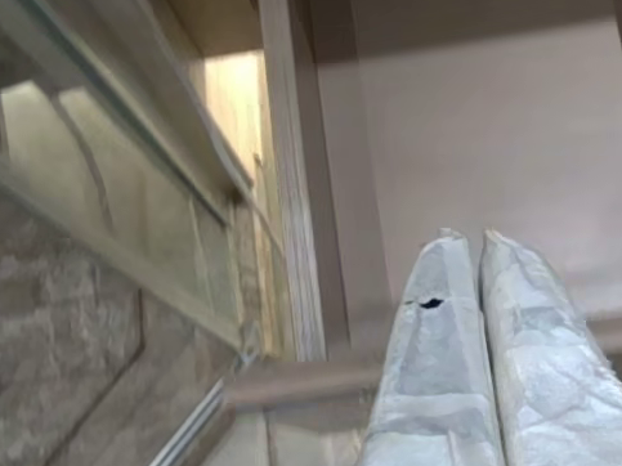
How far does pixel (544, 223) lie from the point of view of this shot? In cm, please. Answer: about 57.7 cm
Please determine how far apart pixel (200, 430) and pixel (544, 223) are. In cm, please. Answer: about 37.7 cm
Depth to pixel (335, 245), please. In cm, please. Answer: about 56.7 cm
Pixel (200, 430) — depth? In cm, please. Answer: about 76.5 cm
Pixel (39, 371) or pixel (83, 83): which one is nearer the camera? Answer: pixel (83, 83)
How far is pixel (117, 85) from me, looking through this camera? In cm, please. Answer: about 58.7 cm
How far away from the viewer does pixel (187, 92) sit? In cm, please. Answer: about 65.1 cm
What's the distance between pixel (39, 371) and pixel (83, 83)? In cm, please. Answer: about 36.7 cm
